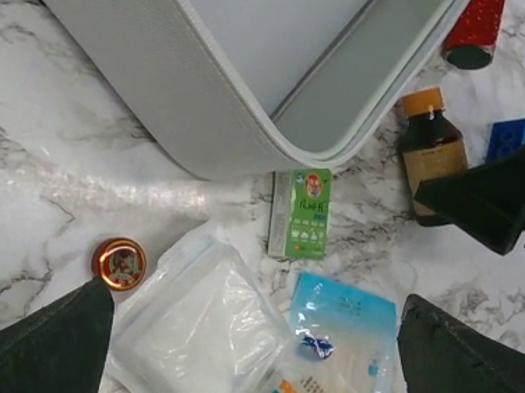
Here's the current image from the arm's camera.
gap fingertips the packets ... 13.1 centimetres.
